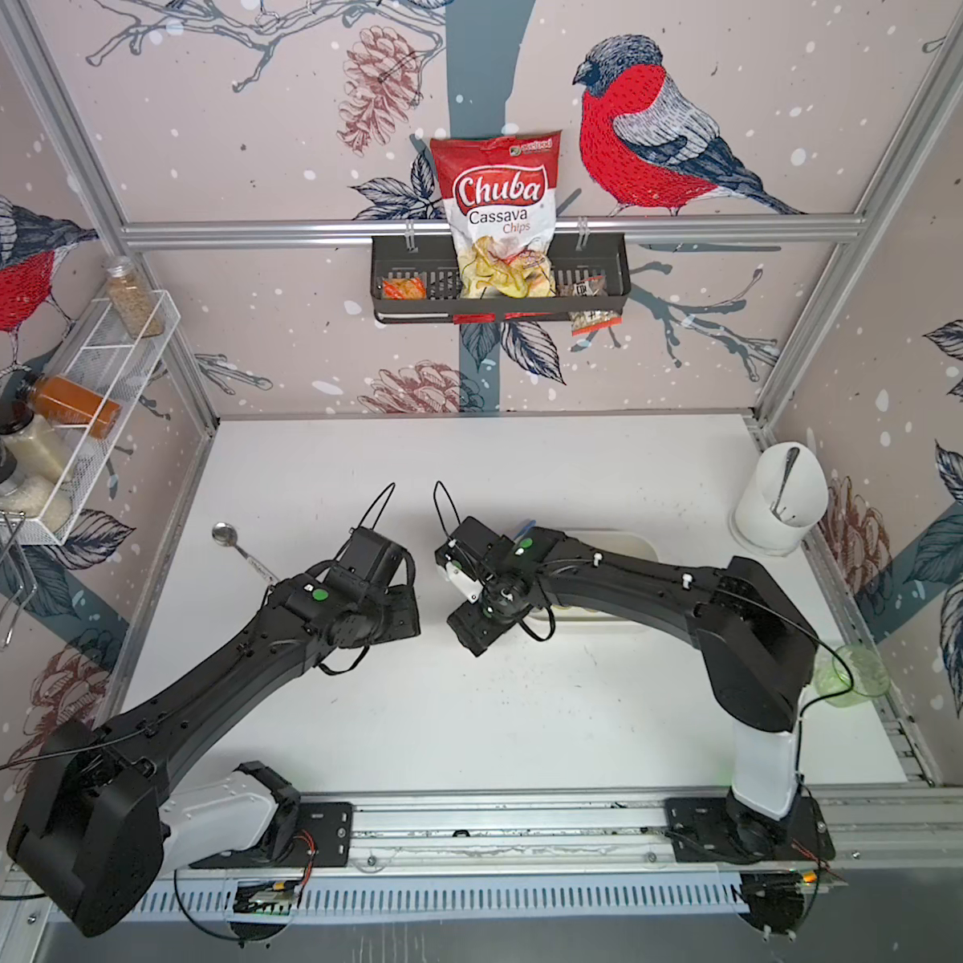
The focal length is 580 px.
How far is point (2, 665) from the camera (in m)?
0.640
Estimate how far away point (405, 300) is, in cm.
91.4
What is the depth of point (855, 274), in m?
0.985
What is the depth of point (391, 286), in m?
0.925
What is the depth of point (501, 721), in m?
0.850
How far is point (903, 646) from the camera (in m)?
0.902
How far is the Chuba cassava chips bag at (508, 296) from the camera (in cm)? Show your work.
Endpoints: (461, 299), (555, 293)
Real span ≈ 14.5 cm
Apparent span = √((555 - 461)² + (299 - 293)²) = 94 px
Depth = focal length · real span / apparent span = 580 · 14.5 / 94 = 89.5 cm
